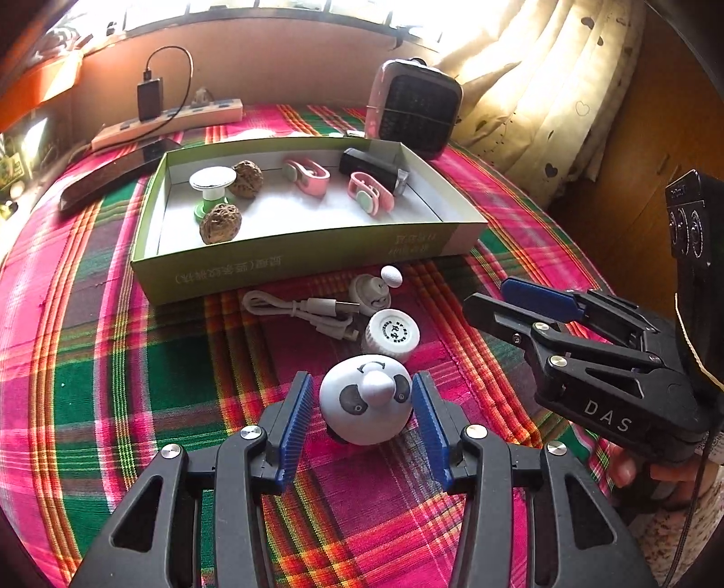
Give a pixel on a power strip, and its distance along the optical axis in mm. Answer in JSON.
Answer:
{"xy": [172, 122], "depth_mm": 267}

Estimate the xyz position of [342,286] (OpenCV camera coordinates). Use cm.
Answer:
(-1.2, -1.3, 17.0)

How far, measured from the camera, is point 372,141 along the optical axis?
0.829ft

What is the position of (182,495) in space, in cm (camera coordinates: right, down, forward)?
(-4.7, 4.9, 4.9)

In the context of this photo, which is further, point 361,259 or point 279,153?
point 279,153

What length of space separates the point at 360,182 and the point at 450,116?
19.4 centimetres

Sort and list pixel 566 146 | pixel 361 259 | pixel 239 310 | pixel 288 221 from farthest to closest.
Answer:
pixel 566 146
pixel 288 221
pixel 361 259
pixel 239 310

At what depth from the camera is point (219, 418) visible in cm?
10.7

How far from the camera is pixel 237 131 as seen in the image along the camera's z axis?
29.5 cm

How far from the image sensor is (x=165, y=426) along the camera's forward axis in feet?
0.32

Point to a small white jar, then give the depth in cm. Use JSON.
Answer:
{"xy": [392, 334], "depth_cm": 13.5}

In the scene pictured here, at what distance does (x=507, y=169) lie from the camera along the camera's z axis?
0.65 meters

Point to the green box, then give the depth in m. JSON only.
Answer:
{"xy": [294, 264], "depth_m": 0.152}

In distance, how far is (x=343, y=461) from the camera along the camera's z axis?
0.11 meters

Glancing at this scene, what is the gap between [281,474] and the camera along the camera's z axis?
6.5 cm

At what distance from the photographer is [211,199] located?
16.6 cm

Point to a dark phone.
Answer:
[113, 174]

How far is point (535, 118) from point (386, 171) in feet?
2.19

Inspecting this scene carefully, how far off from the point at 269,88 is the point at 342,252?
0.50 metres

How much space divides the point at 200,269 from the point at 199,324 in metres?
0.03

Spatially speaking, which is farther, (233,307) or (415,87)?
(415,87)

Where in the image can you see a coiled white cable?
(298, 310)

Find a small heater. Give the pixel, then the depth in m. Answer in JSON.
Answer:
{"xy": [413, 108], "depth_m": 0.274}
